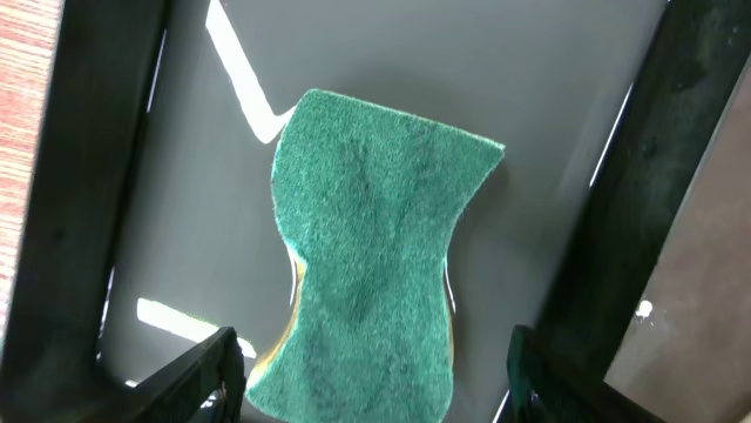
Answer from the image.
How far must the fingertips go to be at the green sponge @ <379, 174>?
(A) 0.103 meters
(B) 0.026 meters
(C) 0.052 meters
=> C
